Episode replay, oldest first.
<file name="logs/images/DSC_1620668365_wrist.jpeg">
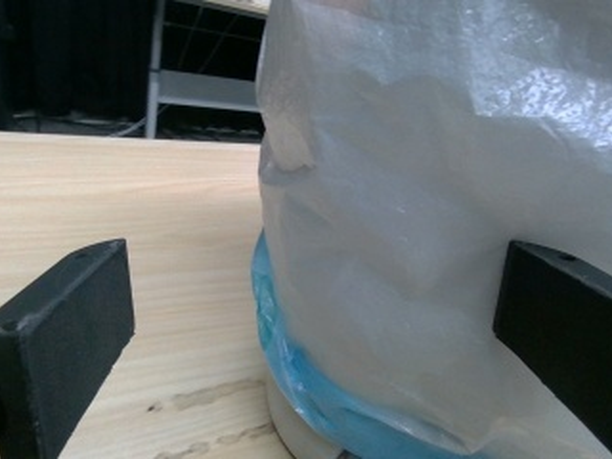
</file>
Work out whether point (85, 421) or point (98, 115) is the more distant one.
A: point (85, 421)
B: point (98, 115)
B: point (98, 115)
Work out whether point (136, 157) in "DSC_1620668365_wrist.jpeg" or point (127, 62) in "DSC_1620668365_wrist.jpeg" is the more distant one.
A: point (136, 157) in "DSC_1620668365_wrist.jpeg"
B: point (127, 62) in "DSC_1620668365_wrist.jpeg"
B: point (127, 62) in "DSC_1620668365_wrist.jpeg"
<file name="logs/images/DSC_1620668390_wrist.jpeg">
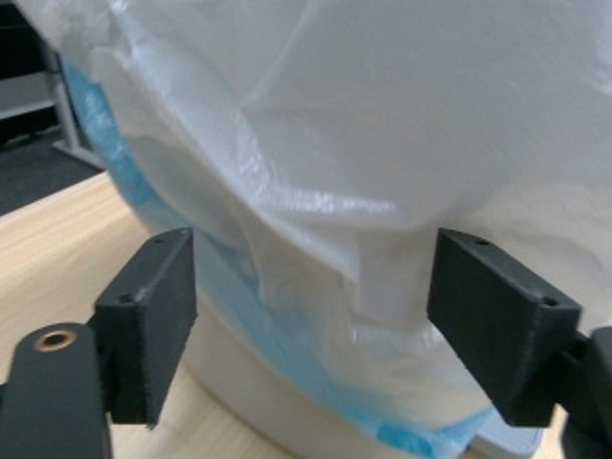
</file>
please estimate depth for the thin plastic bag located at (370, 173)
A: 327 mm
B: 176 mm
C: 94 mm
C: 94 mm
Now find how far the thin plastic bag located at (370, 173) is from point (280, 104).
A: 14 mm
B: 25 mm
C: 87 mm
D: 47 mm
B: 25 mm
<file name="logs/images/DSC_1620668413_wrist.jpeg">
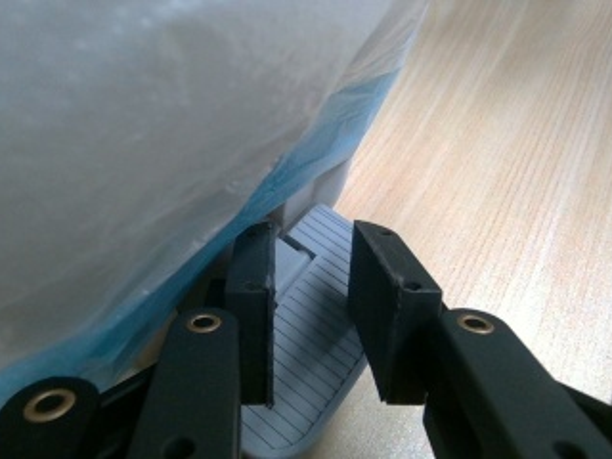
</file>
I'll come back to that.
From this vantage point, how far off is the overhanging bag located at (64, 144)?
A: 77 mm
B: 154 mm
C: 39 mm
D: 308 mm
C: 39 mm
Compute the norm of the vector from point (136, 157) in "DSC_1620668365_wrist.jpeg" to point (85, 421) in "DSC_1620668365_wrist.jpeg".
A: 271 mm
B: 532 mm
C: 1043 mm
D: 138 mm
A: 271 mm
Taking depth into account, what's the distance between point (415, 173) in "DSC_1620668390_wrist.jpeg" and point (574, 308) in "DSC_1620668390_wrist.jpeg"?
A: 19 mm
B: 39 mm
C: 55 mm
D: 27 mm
B: 39 mm
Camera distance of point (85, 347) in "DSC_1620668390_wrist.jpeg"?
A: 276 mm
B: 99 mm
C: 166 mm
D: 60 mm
D: 60 mm
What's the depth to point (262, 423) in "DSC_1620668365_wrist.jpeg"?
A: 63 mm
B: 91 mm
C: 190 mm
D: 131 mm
C: 190 mm
